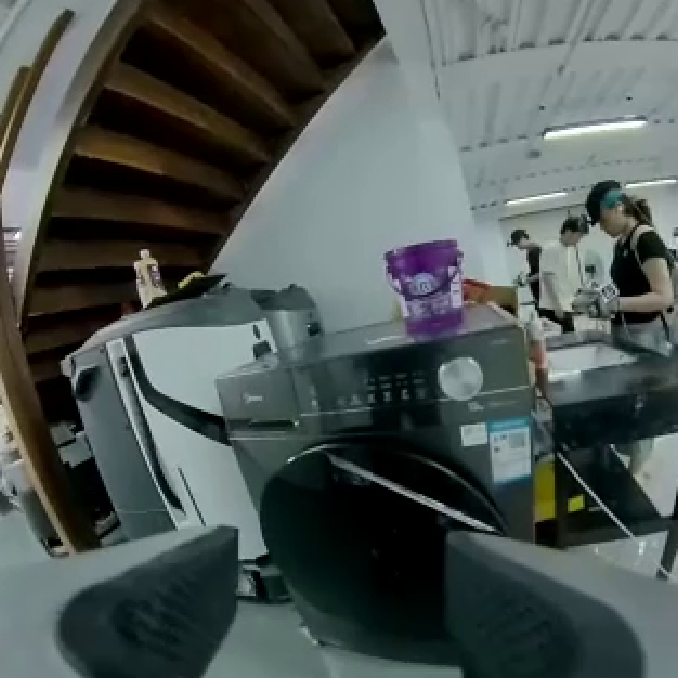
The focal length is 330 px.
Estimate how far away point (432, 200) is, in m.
1.751
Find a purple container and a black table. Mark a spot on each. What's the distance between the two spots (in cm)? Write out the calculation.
Purple container: at (423, 282), depth ≈ 63.7 cm
Black table: at (633, 401), depth ≈ 70.3 cm
Difference in the image plane ≈ 67.0 cm
Depth difference = 70.3 − 63.7 = 6.6 cm
Total distance = √(difference in the image plane² + depth difference²) = √(67.0² + 6.6²) = 67.3 cm
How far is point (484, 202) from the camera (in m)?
4.190
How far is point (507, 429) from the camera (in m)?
0.465
